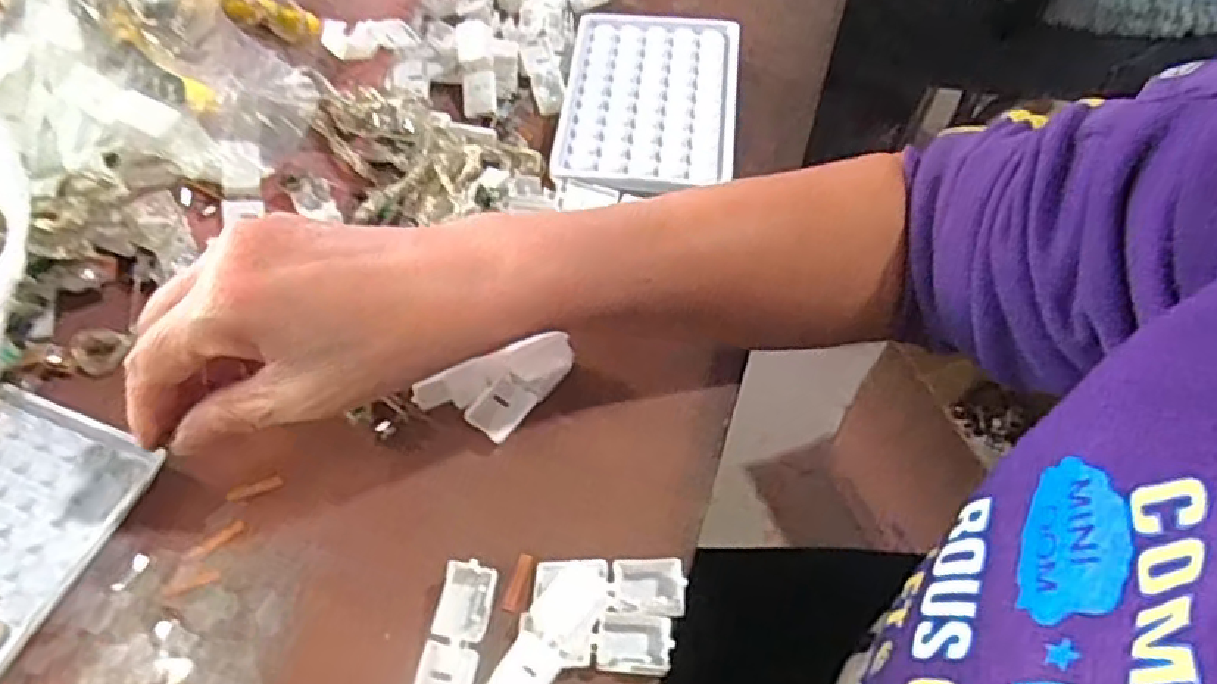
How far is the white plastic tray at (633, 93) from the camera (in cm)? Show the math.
Edges: (561, 104), (737, 104)
Actual size ≈ 9.8 cm
Size in the image = 737 − 561 = 176 px
Focal length ≈ 850 px
Distance from the camera = focal length × actual size / size in the image = 850 × 9.8 / 176 = 47.3 cm
